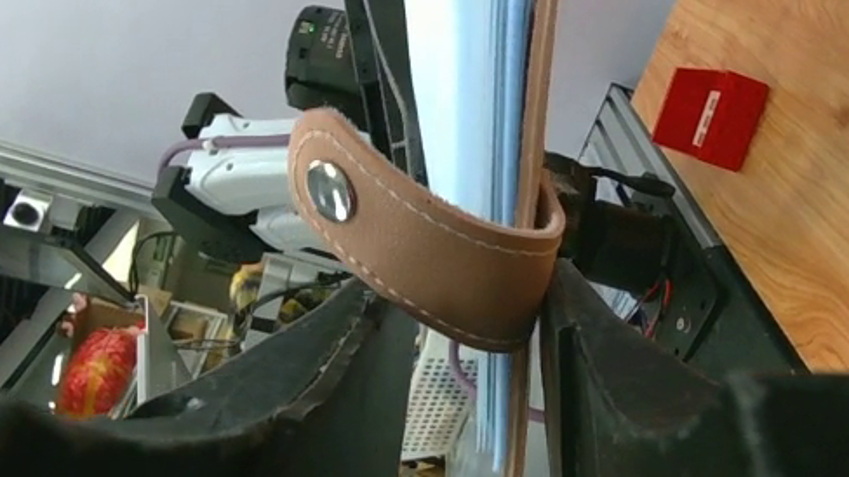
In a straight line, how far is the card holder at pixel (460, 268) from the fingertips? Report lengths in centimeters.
3.5 cm
